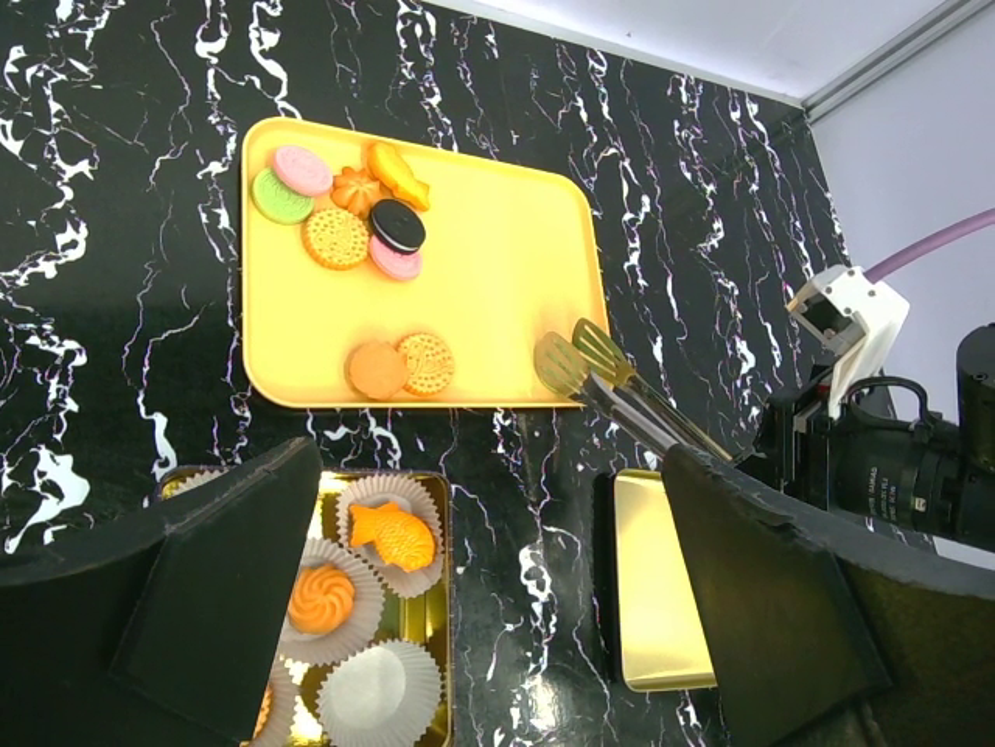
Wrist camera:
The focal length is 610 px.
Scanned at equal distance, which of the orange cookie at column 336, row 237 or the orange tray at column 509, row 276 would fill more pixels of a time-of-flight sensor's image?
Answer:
the orange tray
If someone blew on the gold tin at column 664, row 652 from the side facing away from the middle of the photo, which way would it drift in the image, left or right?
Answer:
left
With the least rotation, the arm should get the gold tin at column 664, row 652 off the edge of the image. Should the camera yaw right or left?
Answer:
left
